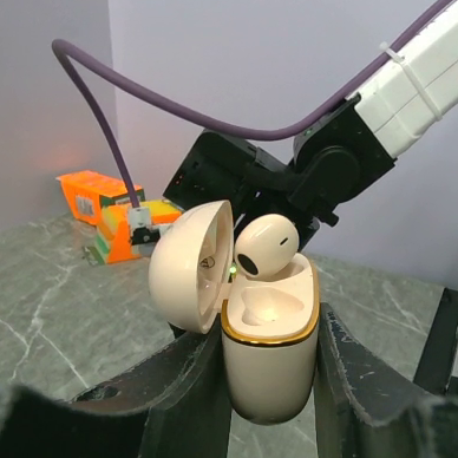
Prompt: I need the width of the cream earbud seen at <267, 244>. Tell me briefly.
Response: Somewhere near 1.4 cm.

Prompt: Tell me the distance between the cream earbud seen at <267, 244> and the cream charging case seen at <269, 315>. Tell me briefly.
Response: Close to 1.9 cm.

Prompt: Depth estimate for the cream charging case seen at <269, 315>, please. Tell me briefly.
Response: About 11.1 cm from the camera.

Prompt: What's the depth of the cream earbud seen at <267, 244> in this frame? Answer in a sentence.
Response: It's about 12.0 cm away.

